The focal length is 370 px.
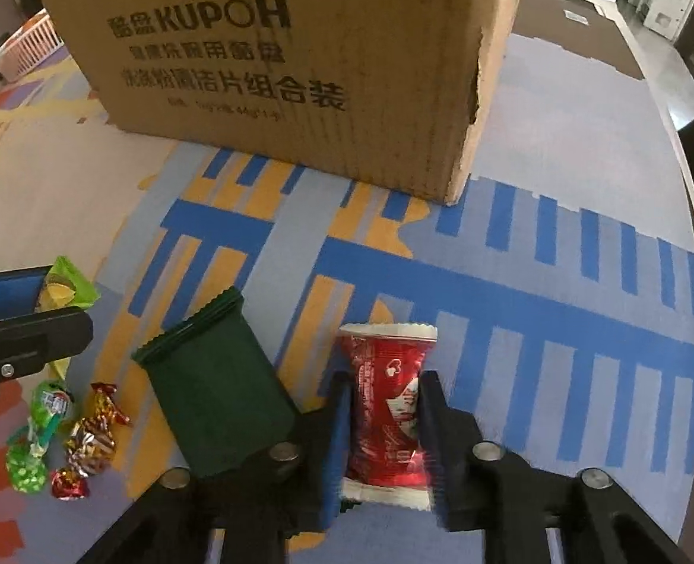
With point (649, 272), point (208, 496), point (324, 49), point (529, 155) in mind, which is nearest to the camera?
point (208, 496)

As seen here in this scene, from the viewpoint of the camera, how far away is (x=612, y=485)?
0.055 metres

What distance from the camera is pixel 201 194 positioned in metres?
0.174

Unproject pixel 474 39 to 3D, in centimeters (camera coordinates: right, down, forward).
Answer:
(3.2, -6.4, 7.7)

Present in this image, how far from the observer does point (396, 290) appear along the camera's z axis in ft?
0.469

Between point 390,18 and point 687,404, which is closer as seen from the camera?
point 390,18

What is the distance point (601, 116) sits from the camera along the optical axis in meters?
0.180

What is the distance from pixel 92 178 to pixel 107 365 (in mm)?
132

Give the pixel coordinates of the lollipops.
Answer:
(44, 427)

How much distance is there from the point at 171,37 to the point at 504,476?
184 mm

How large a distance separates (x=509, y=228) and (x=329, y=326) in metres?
0.089

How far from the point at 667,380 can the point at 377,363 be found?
0.434 feet

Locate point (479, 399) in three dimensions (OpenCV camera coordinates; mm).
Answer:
(48, 43, 122)

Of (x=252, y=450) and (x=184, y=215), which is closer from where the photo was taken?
(x=252, y=450)

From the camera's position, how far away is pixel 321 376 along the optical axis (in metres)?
0.132

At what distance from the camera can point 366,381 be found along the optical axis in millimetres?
111

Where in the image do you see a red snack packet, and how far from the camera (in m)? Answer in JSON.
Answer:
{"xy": [388, 409], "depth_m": 0.107}

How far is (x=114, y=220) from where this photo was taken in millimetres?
176

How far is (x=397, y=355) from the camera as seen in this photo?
113 mm

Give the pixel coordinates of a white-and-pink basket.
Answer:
(32, 44)
